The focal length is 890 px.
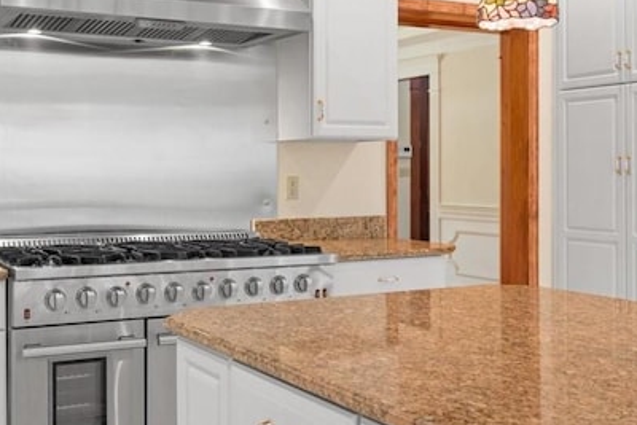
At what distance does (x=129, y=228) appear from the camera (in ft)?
12.7

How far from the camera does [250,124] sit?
13.7ft

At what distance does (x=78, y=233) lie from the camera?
3762 mm

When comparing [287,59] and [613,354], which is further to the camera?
[287,59]

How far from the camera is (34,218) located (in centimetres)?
367

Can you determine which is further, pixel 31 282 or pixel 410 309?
pixel 31 282

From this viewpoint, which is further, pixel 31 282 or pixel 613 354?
pixel 31 282

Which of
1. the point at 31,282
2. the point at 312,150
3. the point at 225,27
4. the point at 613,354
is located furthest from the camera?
the point at 312,150

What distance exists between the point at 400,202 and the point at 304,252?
4323 millimetres

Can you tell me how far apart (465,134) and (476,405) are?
5818 mm

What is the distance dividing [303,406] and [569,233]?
12.1 ft

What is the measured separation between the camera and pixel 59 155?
3713 mm

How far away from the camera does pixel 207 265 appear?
131 inches

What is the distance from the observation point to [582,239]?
4.92 metres

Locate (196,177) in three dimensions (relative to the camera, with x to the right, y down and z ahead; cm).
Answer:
(-56, -16, 406)

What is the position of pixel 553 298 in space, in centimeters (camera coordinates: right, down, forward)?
(62, 23, 243)

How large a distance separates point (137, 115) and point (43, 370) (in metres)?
1.31

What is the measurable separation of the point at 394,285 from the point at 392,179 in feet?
3.15

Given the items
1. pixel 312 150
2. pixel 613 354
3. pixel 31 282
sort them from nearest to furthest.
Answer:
pixel 613 354
pixel 31 282
pixel 312 150

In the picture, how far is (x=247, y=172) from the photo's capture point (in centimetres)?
419

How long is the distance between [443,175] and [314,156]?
3061mm

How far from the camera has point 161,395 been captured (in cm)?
323

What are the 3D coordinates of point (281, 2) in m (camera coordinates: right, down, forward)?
(-0.16, -0.90, 3.80)
